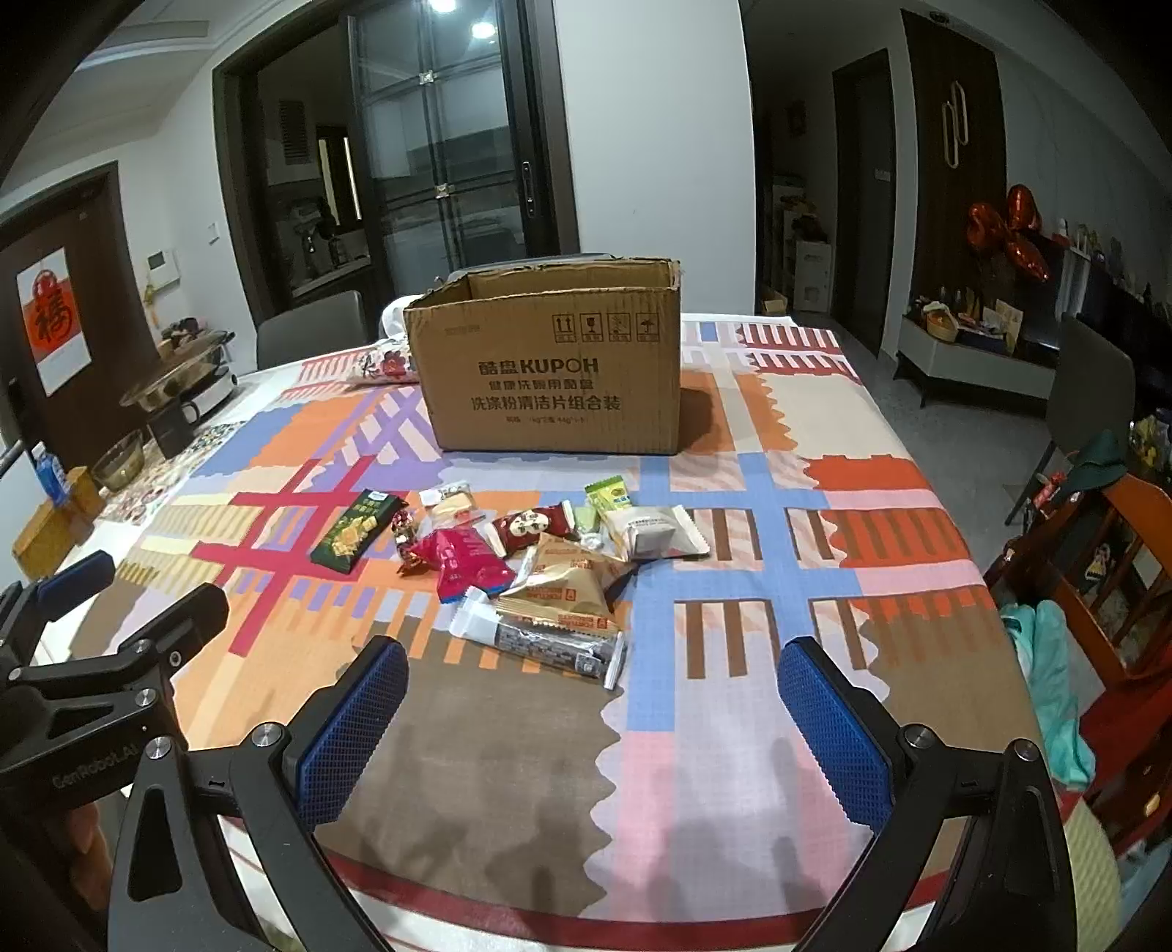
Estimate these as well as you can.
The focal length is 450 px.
Q: Tell me the width of the white packet near x=644, y=533 in the real world. Report lengths in cm.
A: 3.4 centimetres
Q: Is the cardboard box near x=563, y=358 or is the white packet near x=644, y=533 the farther one from the camera?
A: the cardboard box
Q: Checking: how far is the white packet near x=644, y=533 from the pink packet near x=458, y=550 in cm?
A: 12.3 centimetres
